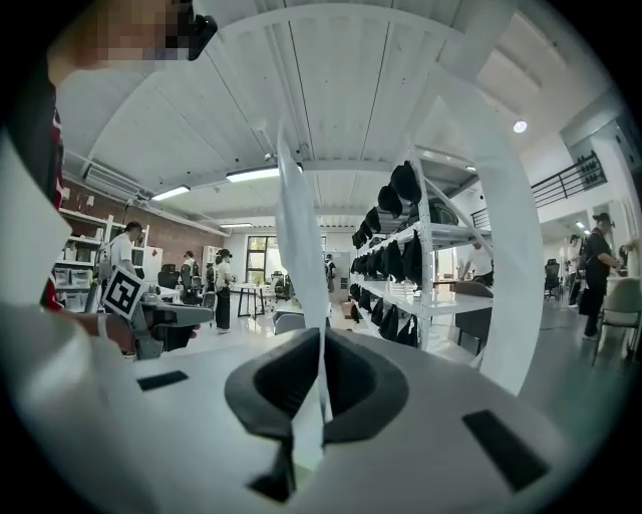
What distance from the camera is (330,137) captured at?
167.7 centimetres

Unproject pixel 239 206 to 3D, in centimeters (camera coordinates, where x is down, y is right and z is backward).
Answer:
(-131.9, -223.9, -380.0)

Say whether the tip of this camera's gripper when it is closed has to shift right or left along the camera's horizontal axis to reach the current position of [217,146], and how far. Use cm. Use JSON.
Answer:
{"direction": "left", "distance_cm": 148.0}

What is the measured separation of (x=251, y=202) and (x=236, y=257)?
188.7cm

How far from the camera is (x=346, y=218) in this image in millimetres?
4502

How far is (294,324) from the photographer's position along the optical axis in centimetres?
131.9

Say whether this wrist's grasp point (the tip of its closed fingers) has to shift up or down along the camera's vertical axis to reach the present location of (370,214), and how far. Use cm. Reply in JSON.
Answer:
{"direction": "up", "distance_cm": 43.1}

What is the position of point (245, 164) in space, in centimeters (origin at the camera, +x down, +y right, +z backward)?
(-148.2, -123.5, -213.5)

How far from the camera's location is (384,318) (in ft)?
2.948

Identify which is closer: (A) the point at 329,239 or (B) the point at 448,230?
(B) the point at 448,230

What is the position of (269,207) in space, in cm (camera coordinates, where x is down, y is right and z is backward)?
(-128.2, -139.6, -394.4)

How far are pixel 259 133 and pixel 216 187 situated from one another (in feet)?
6.311

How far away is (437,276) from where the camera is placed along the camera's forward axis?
5.017 m

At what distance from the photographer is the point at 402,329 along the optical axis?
0.669 meters

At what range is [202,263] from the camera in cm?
421.9

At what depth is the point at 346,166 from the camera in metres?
2.068

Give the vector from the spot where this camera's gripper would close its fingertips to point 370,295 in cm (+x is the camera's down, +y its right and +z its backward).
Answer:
(40.3, 55.8, -146.9)

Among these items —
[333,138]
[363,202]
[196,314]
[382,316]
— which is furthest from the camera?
[363,202]

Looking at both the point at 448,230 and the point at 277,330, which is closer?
the point at 448,230

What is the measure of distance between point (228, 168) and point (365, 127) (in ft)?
7.398

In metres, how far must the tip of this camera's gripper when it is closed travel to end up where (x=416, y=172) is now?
0.870

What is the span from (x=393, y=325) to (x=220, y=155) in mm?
2977

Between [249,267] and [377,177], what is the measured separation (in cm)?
423.7

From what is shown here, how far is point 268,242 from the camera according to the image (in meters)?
4.550

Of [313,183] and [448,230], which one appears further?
[313,183]

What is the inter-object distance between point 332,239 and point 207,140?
4.198m

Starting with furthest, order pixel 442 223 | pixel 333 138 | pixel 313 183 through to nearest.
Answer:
1. pixel 313 183
2. pixel 333 138
3. pixel 442 223
